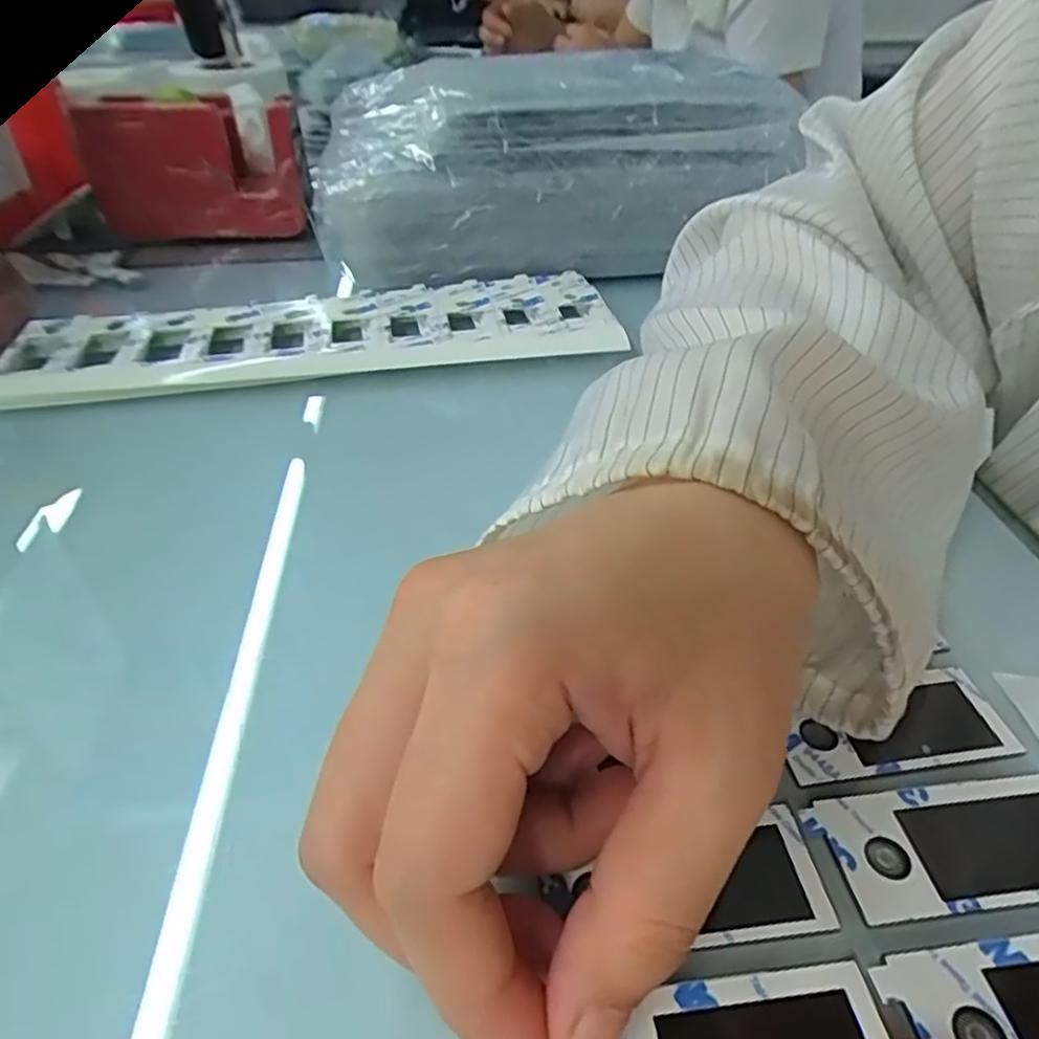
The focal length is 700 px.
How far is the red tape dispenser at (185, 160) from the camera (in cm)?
47.3
